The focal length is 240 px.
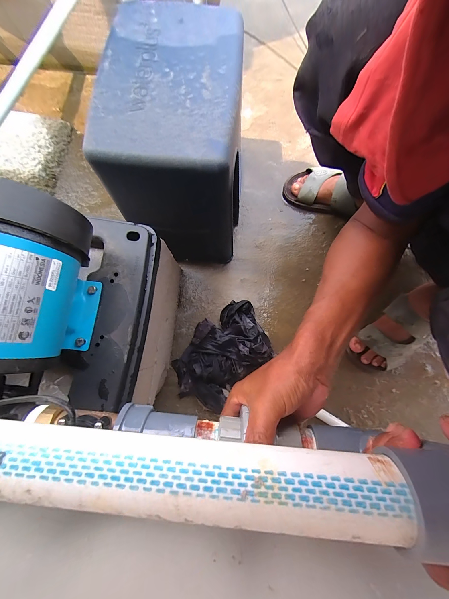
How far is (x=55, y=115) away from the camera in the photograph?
2.116ft

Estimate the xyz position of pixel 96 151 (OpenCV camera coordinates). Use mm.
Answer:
(-157, -182, 297)

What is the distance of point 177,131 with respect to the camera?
0.974ft

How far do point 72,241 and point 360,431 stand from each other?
33.4 centimetres

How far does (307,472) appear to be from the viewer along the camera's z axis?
102mm

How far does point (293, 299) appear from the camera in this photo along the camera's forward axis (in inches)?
21.20

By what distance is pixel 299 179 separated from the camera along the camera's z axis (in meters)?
0.575

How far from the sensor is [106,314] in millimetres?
313

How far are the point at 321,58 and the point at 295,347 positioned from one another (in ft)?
0.938

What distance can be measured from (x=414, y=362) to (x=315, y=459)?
551mm

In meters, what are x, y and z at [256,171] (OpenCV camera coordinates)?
(0.083, -0.326, 0.601)

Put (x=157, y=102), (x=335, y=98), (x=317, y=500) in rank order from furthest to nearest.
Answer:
(x=157, y=102) > (x=335, y=98) > (x=317, y=500)

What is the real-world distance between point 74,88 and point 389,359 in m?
1.042

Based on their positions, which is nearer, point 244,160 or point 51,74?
point 244,160

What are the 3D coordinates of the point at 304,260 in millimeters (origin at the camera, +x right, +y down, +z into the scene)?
(192, -93, 556)

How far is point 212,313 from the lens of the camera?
0.533 meters

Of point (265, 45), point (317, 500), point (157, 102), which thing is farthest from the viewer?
point (265, 45)

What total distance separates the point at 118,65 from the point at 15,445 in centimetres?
43.3

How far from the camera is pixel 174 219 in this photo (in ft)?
1.314

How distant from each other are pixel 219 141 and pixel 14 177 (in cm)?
56.3

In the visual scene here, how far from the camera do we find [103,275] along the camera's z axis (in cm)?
32.2

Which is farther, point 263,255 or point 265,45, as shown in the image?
point 265,45

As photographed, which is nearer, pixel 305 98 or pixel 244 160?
pixel 305 98
